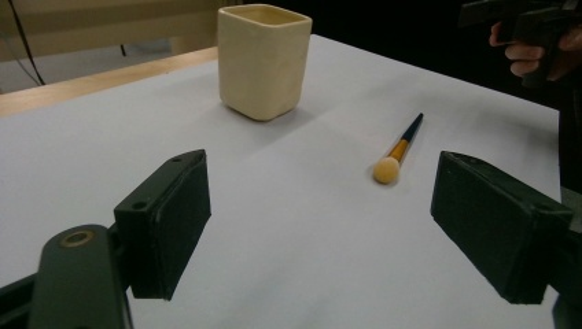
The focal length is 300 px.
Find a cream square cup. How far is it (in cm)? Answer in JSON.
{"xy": [264, 61], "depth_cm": 30.4}
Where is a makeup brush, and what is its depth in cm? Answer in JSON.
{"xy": [398, 148], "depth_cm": 32.4}
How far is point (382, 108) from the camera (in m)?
0.420
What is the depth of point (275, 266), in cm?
20.7
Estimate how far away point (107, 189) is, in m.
0.243
